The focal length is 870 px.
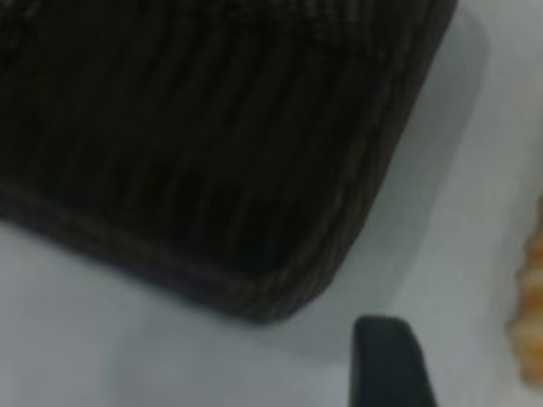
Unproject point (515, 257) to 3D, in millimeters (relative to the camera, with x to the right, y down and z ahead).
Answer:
(109, 24, 403)

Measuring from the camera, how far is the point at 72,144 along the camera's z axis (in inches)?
17.96

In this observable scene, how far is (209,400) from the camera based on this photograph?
41.3 cm

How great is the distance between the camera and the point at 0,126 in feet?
1.551

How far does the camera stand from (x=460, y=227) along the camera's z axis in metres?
0.414

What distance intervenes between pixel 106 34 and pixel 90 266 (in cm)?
12.9

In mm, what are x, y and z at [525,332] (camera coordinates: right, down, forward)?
(99, 50, 354)

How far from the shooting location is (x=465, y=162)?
0.425 metres

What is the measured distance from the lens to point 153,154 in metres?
0.440

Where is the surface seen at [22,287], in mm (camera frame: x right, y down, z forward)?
(-133, 45, 459)

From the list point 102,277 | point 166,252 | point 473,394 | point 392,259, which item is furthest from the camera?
point 102,277

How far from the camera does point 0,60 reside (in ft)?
1.593

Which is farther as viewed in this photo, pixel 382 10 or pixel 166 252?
pixel 382 10

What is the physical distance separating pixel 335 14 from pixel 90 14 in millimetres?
145

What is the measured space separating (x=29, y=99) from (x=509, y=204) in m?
0.258

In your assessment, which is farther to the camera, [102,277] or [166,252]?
[102,277]

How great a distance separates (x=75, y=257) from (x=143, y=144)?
0.072 meters

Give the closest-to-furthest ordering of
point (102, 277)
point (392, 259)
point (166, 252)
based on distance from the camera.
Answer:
point (166, 252), point (392, 259), point (102, 277)

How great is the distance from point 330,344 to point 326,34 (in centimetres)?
15.7

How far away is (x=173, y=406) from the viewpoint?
0.416 m

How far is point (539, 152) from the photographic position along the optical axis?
0.418 metres

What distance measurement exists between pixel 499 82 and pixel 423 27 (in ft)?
0.350

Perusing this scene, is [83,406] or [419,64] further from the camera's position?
[83,406]
